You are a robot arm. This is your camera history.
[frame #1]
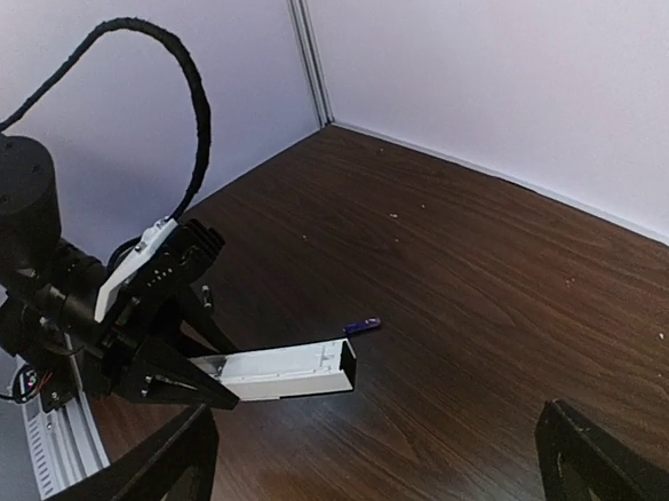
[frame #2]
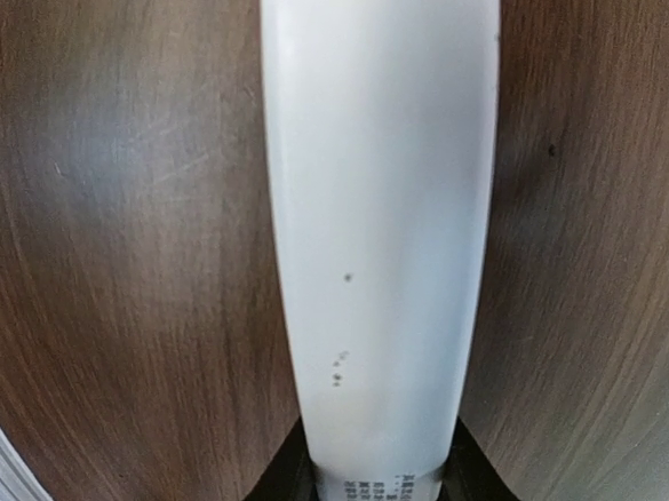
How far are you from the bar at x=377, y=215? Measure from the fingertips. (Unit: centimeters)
6.9 cm
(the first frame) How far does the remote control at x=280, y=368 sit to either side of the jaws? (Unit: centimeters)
Left 5.9 cm
